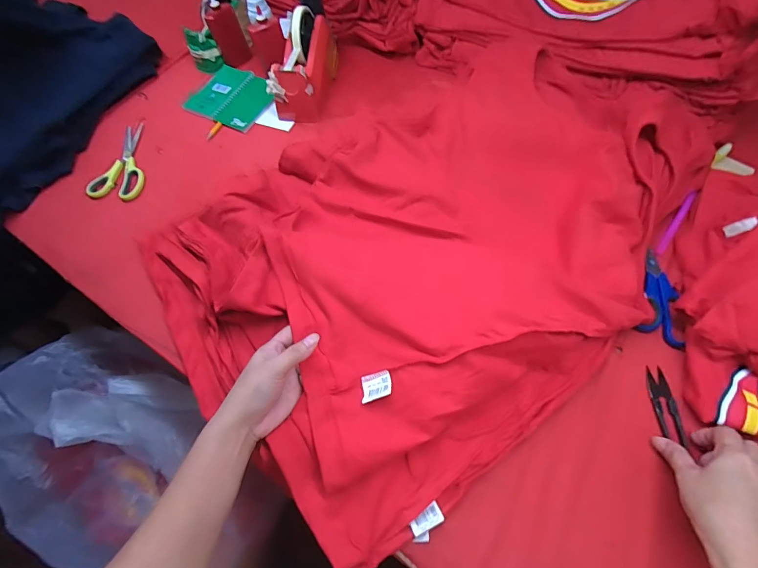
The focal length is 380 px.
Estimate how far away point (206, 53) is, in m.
0.737
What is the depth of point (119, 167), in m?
0.657
